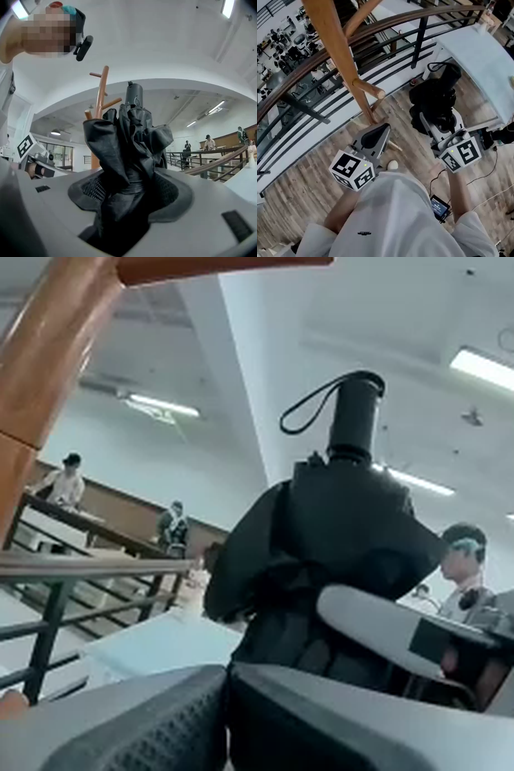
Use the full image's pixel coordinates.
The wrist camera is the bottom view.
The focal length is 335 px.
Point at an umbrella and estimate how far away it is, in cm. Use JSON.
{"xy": [330, 549], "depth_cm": 18.5}
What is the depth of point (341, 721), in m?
0.07
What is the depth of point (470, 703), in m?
0.15
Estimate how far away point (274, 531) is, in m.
0.21
